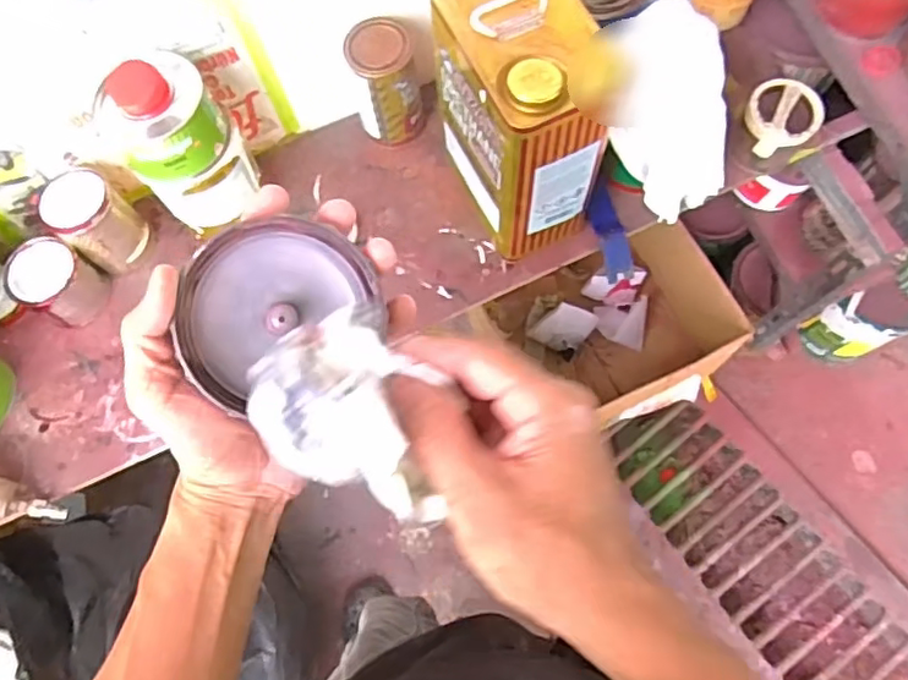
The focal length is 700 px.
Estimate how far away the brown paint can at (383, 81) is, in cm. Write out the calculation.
Edges: (369, 17), (401, 143)
Physical span ≈ 14.0 cm
Span in the image = √((401 − 369)² + (143 − 17)²) = 130 px
Distance from the camera = focal length × physical span / span in the image = 700 × 14.0 / 130 = 75.4 cm
